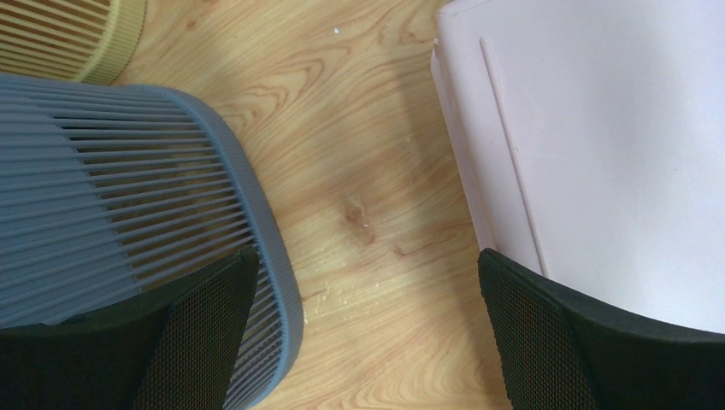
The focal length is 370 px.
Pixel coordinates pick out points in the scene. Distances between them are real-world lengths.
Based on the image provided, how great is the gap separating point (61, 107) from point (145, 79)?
0.110 meters

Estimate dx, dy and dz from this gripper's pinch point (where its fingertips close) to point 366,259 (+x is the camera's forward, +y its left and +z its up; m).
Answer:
(0.089, 0.001, -0.014)

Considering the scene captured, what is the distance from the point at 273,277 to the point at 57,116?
13.5 cm

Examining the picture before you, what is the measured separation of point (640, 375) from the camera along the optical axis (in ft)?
0.201

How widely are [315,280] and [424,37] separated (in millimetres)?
166

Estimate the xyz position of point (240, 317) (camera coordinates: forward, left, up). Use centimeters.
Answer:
(13.1, 4.6, -3.9)

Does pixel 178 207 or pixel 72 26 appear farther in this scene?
pixel 72 26

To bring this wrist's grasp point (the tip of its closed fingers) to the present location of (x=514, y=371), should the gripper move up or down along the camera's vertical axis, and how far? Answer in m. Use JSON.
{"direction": "down", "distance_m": 0.033}

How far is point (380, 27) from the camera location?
0.214 m

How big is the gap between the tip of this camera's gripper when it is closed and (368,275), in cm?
9.4

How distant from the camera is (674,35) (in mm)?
118

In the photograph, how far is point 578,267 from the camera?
0.131m

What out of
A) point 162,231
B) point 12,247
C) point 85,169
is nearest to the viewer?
point 12,247

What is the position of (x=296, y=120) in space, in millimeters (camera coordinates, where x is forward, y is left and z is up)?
(236, 46, 57)

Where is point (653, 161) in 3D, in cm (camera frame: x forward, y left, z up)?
(12.3, -9.6, 1.6)

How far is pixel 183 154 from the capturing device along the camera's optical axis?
8.14 inches

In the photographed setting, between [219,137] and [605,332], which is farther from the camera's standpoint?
[219,137]

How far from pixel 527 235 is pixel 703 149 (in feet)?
0.202

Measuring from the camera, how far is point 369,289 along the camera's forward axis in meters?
0.241

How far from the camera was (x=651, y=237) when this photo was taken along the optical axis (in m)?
0.125

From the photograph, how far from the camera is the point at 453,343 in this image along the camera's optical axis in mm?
232

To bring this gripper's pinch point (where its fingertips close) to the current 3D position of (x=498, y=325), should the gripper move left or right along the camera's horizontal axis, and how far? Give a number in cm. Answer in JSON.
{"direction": "right", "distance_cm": 4.6}

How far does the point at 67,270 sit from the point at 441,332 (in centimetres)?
19.4

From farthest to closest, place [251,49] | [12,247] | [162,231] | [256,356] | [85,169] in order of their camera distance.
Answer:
1. [251,49]
2. [256,356]
3. [162,231]
4. [85,169]
5. [12,247]

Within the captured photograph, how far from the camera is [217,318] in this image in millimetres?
111

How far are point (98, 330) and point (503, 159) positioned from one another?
0.409 feet

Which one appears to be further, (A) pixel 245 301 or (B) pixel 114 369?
(A) pixel 245 301
